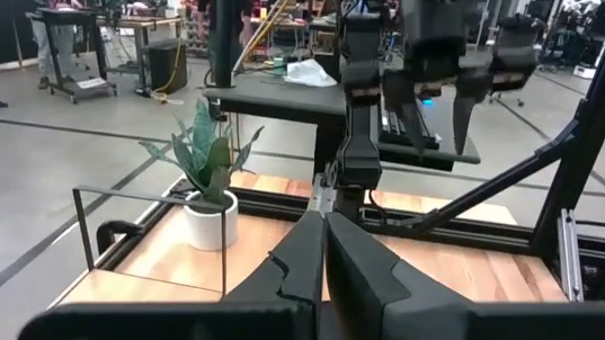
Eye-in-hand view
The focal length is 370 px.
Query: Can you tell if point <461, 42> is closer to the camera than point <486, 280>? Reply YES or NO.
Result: YES.
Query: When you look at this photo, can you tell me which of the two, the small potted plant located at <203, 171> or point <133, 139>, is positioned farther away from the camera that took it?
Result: Point <133, 139>.
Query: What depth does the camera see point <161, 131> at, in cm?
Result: 330.9 cm.
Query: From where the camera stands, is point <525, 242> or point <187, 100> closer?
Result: Point <525, 242>.
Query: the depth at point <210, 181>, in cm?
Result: 60.3 cm.
